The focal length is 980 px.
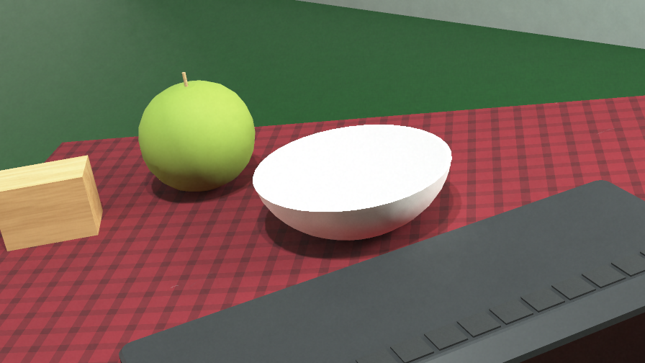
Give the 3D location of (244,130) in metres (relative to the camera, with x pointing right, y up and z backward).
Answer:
(-0.055, 0.035, -0.687)

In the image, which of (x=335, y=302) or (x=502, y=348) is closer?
(x=502, y=348)

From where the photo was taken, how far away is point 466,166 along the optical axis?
0.688m

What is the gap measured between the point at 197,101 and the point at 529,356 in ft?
1.630

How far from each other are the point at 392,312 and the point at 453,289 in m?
0.037

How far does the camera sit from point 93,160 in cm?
79.8

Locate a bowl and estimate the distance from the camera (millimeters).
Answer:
[353, 180], 675 millimeters

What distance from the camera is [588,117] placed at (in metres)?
0.733

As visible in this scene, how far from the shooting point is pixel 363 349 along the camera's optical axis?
489 millimetres

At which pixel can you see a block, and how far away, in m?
(49, 203), 0.660 m

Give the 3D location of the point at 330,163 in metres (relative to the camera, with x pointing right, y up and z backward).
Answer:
(0.005, 0.013, -0.679)

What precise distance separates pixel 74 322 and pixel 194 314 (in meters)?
0.072

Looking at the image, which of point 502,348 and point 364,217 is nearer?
point 502,348

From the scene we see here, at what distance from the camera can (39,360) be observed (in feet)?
1.785

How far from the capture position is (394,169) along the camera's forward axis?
66.8 cm

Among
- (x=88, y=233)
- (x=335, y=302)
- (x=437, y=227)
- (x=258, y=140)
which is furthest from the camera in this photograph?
(x=258, y=140)

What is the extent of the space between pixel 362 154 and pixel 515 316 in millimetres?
216

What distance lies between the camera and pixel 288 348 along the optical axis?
19.67 inches

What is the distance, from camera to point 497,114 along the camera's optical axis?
76.3cm
